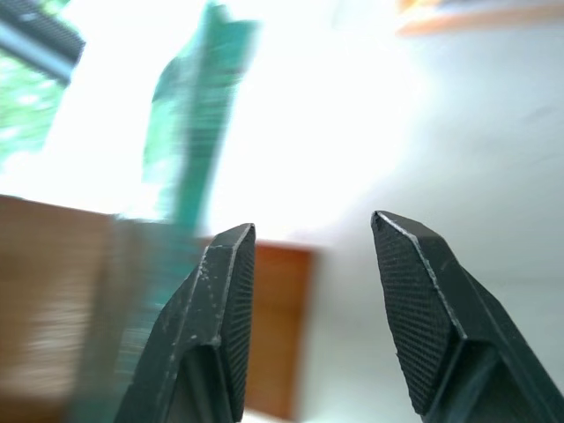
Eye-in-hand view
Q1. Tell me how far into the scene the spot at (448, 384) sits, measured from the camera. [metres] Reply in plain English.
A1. The range from the camera to the spot at (448, 384) is 0.06 m.

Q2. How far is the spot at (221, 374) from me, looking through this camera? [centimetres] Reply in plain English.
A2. Looking through the camera, the spot at (221, 374) is about 6 cm away.

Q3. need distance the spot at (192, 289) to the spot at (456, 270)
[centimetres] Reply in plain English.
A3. Going straight from the spot at (192, 289) to the spot at (456, 270) covers 5 cm.

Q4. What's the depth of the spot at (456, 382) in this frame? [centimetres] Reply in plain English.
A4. In camera coordinates, the spot at (456, 382) has a depth of 6 cm.

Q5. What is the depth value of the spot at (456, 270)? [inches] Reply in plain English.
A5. The z-distance from the camera to the spot at (456, 270) is 3 in.

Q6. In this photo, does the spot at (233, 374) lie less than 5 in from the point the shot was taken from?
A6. yes

